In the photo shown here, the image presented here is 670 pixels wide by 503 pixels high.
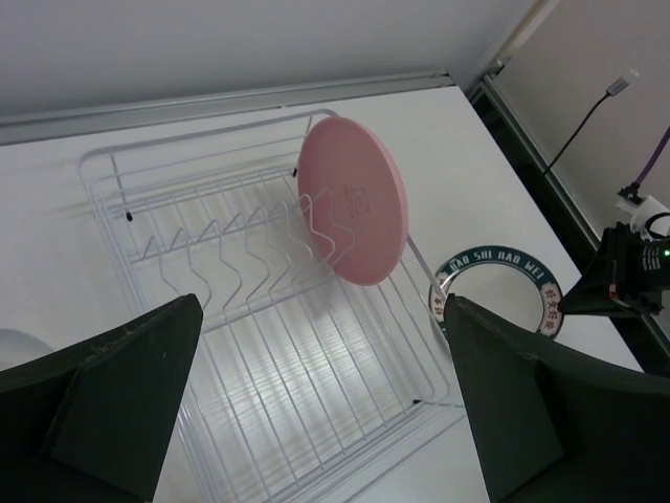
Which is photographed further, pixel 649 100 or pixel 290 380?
pixel 649 100

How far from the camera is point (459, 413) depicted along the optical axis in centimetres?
53.9

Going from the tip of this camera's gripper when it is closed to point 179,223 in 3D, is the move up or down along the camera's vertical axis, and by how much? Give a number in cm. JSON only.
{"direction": "up", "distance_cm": 5.4}

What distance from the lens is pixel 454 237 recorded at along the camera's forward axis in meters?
0.667

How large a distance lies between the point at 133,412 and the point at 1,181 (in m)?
0.511

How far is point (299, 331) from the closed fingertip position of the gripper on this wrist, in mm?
375

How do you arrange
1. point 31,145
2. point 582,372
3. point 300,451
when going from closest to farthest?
point 582,372, point 300,451, point 31,145

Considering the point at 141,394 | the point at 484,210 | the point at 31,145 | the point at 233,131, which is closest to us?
the point at 141,394

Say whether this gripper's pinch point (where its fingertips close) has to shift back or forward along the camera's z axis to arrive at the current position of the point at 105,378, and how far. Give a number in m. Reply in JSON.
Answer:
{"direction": "back", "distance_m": 0.061}

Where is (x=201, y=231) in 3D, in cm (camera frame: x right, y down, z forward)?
(-17.6, -2.7, 52.5)

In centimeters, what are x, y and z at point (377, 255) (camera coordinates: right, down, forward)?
(4.4, 0.4, 47.5)

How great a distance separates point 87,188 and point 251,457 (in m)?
0.371

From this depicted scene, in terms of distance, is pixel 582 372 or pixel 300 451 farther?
pixel 300 451

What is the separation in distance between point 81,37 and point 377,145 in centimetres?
37.9

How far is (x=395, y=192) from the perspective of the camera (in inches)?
16.33

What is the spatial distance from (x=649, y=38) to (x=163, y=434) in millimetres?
967

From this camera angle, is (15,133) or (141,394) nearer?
(141,394)

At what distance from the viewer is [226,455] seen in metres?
0.429

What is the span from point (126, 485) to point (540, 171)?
40.75 inches

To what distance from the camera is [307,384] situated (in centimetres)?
48.9

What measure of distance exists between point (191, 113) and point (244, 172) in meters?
0.121

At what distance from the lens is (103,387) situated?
87 mm

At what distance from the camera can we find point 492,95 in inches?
39.60

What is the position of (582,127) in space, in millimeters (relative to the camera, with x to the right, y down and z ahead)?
(520, -266, 867)

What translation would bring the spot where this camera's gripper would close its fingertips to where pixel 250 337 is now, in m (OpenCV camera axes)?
(-0.098, 0.084, 0.340)

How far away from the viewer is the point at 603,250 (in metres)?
0.506

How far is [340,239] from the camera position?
1.729 ft
